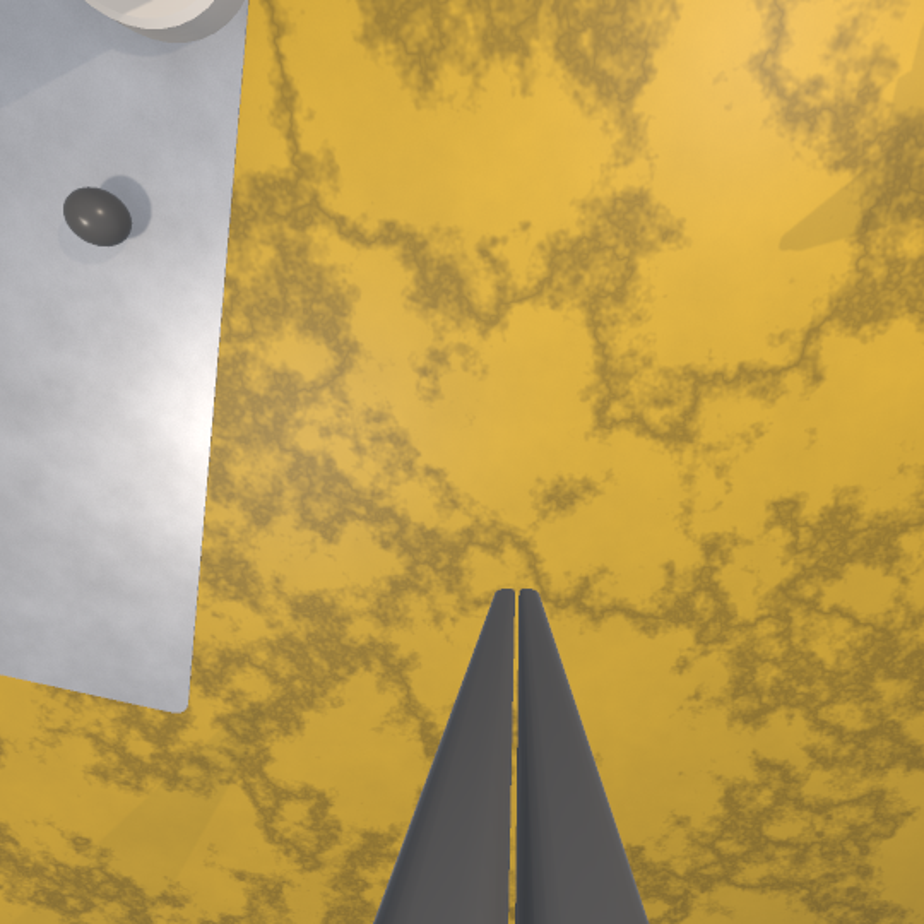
How far away from the viewer does the point at x=148, y=734 sit? Answer: 16.2 inches
Which side would I find the ball on relative to my fingers, left or right? Answer: left
How far ahead of your fingertips is the ball, counting only the way the gripper faces? Answer: 7.4 inches
What is the current distance between the fingertips and the point at x=437, y=235? Answer: 8.9 inches
does the tool need to go right to center on the point at x=707, y=457
Answer yes or no. Answer: yes
The point at x=148, y=734 — how much sideways and how much up or down to line up? Answer: left: 10.8 inches; down: 10.4 inches
